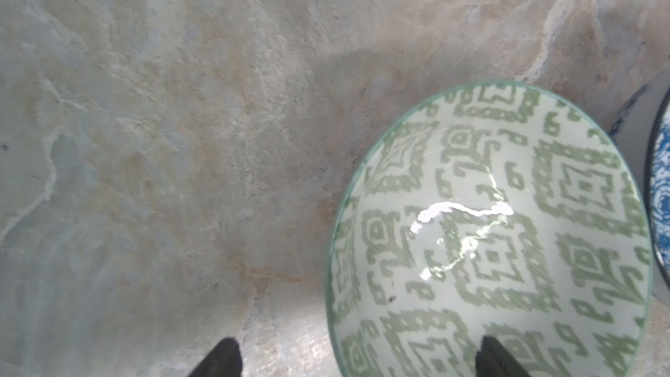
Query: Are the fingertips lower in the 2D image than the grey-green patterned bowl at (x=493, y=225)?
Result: Yes.
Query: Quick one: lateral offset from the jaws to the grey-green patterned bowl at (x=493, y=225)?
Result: Close to 2.5 in to the right.
